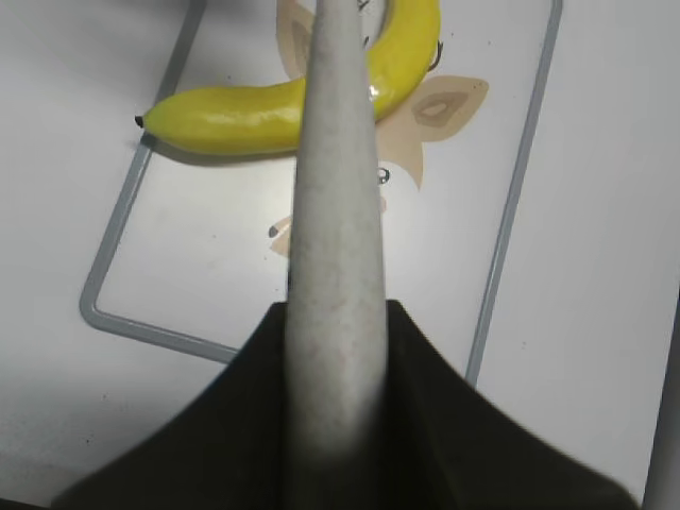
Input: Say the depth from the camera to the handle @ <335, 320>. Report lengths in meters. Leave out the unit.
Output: 0.090
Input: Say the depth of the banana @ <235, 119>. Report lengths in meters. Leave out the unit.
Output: 0.264
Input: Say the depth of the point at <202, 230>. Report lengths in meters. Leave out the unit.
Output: 0.284
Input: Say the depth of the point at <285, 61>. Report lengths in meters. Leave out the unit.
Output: 0.304
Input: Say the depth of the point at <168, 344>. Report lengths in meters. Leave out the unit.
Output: 0.275
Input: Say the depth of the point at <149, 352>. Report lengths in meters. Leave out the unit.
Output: 0.277
